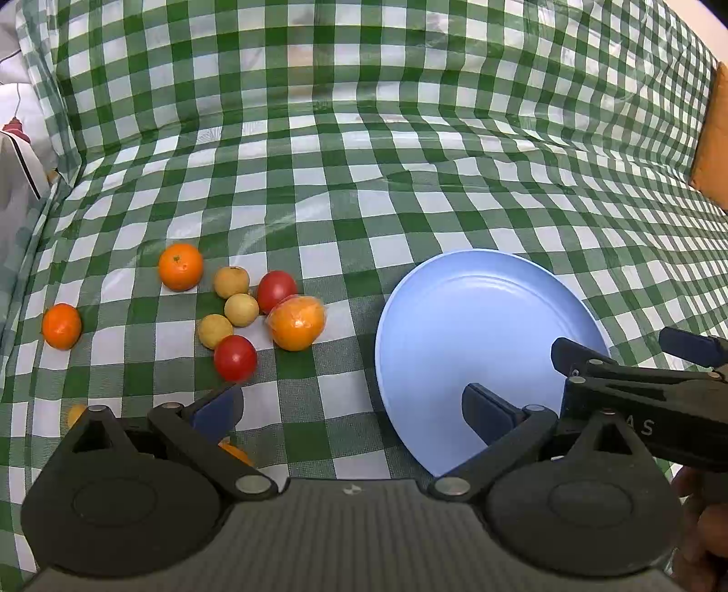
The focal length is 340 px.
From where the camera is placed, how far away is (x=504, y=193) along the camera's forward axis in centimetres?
36.7

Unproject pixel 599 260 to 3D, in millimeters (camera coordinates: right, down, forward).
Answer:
(305, -54, 339)

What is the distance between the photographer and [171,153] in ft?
1.234

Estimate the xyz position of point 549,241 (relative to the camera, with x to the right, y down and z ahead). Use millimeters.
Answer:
(222, -70, 336)

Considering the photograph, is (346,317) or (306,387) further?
(346,317)

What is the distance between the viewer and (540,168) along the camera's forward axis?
15.99 inches

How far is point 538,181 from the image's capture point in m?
0.390

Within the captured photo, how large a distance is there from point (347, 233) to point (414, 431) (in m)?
0.189

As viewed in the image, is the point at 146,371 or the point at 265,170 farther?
the point at 265,170

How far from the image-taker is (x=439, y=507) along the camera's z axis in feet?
0.173

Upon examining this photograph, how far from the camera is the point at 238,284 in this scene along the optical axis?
0.272 meters

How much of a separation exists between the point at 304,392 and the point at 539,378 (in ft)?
0.659

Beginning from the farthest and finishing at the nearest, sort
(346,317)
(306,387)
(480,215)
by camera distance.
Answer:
(480,215)
(346,317)
(306,387)

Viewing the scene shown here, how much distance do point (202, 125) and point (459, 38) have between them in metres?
0.398

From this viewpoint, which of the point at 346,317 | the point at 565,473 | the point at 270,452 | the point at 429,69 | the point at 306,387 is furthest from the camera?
the point at 429,69

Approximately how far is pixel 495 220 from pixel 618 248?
0.658ft

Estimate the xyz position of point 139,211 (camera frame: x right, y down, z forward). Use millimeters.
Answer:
(-248, -106, 320)

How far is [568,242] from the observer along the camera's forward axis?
1.114 feet

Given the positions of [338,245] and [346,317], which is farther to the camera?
[338,245]

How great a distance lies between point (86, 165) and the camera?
0.373m

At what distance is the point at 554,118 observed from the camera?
458mm

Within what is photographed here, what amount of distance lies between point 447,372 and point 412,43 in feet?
1.423

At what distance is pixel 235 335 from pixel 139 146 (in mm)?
377
